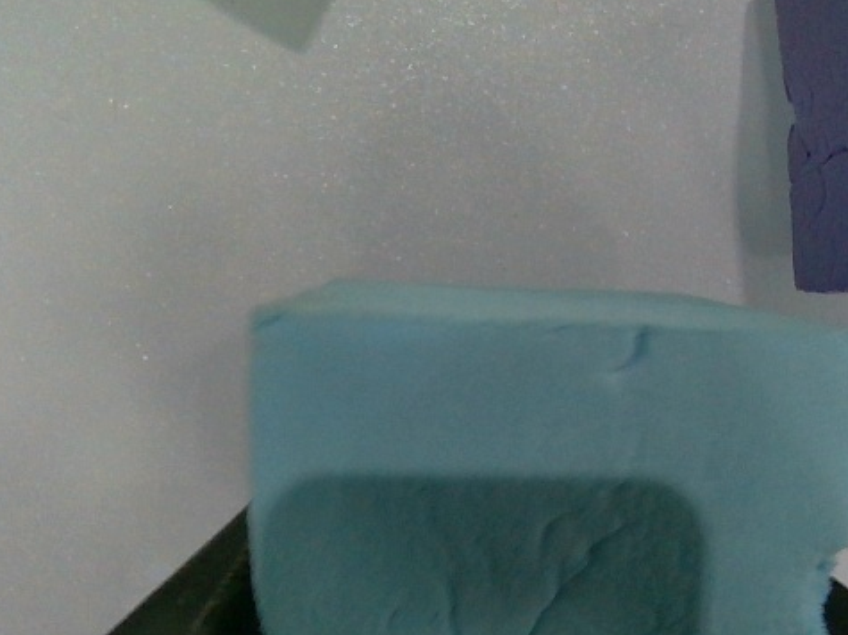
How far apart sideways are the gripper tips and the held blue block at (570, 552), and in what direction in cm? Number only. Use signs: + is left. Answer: -0.5
